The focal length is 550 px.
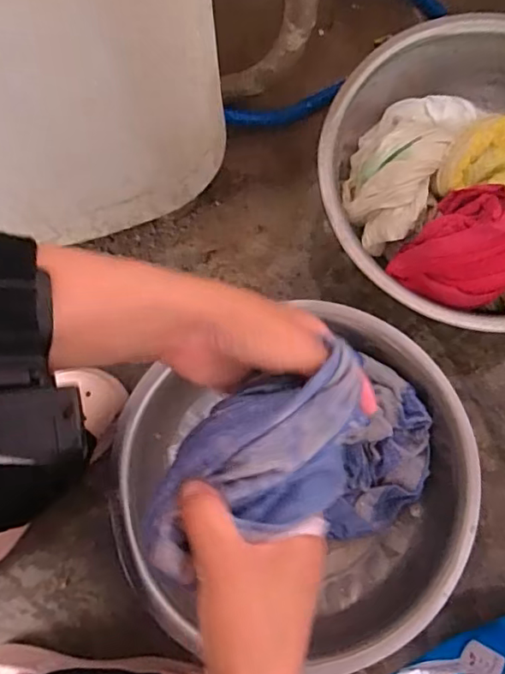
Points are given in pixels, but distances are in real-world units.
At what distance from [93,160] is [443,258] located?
1.133 feet

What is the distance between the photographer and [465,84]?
68.8cm

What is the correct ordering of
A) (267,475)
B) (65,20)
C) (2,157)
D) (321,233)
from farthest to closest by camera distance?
(321,233)
(2,157)
(65,20)
(267,475)

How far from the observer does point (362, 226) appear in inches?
24.51

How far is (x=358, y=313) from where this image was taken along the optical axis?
1.864 feet

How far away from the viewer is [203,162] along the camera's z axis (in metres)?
0.559

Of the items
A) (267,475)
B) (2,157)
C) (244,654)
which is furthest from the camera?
(2,157)

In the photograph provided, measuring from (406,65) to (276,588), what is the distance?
63.9 centimetres

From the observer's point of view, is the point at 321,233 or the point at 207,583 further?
the point at 321,233

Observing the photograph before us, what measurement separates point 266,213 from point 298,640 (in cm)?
56.8

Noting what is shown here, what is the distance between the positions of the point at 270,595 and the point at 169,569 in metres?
0.050

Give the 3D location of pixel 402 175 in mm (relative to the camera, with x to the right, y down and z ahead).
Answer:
(161, -169, 580)

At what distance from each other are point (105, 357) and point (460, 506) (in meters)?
0.397

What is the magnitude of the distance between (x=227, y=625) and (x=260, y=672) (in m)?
0.024

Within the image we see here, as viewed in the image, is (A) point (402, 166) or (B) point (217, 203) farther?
(B) point (217, 203)

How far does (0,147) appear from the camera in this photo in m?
0.414

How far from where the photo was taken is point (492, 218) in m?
0.536

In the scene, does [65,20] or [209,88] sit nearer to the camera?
[65,20]

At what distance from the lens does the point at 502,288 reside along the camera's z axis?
21.58 inches

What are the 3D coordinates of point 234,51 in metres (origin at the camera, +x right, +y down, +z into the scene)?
(-0.022, -0.410, 0.833)

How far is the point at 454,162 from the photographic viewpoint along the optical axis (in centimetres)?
58.0

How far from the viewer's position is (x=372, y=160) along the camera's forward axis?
2.052 ft

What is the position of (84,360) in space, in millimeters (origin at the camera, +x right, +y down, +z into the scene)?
(-81, 12, 278)
